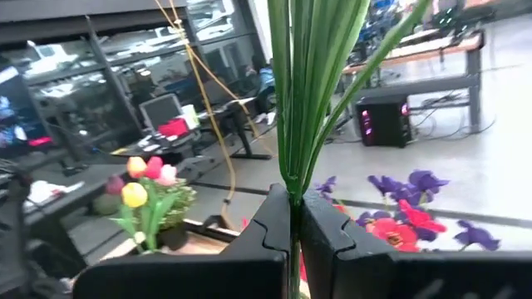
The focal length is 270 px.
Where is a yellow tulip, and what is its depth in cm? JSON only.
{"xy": [134, 191], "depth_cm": 44.3}
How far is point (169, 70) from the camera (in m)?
3.626
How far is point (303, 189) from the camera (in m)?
0.099
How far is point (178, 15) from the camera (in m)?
3.768
